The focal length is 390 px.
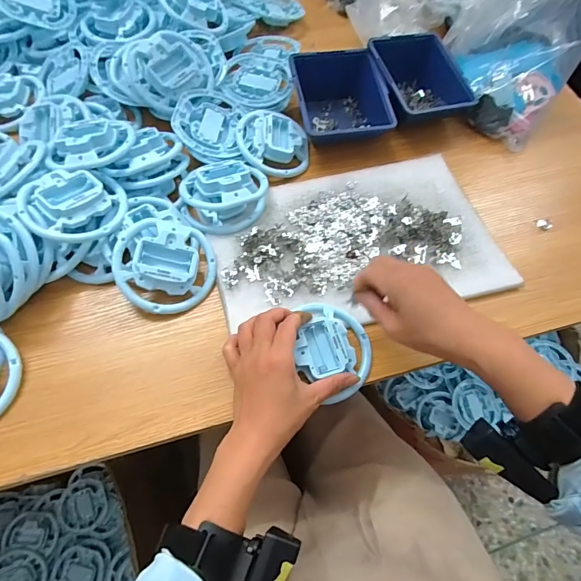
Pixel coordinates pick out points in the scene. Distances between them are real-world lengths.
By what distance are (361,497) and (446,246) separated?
324 mm

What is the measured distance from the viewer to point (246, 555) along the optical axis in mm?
294

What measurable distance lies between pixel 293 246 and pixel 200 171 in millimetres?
142

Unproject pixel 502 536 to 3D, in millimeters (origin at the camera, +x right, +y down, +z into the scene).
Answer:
(519, 601, 930)

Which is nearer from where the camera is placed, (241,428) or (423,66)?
(241,428)

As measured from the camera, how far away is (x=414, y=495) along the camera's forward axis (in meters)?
0.463

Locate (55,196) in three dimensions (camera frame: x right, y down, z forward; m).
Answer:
(-0.242, -0.096, 0.406)

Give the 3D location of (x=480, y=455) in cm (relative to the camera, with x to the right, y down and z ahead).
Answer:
(15.3, 13.3, 30.8)

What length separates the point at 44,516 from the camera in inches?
31.02

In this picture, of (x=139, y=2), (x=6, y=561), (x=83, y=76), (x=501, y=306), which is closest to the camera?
(x=501, y=306)

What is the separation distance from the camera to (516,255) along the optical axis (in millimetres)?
481

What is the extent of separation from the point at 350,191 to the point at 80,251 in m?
0.323

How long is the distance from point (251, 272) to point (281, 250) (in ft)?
0.145

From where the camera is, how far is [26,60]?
57.4cm

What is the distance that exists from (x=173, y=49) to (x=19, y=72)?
9.90 inches

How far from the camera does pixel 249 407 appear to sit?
34.1 centimetres

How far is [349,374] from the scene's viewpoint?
37.6 cm

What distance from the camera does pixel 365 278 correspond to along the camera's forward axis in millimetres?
354

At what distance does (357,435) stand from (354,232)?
275 millimetres

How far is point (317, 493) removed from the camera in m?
0.506

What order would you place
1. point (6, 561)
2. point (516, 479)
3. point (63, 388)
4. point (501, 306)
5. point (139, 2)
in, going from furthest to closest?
point (6, 561) > point (139, 2) > point (501, 306) > point (63, 388) > point (516, 479)

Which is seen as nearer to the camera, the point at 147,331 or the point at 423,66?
the point at 147,331

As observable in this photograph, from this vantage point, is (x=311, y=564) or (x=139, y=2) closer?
(x=311, y=564)
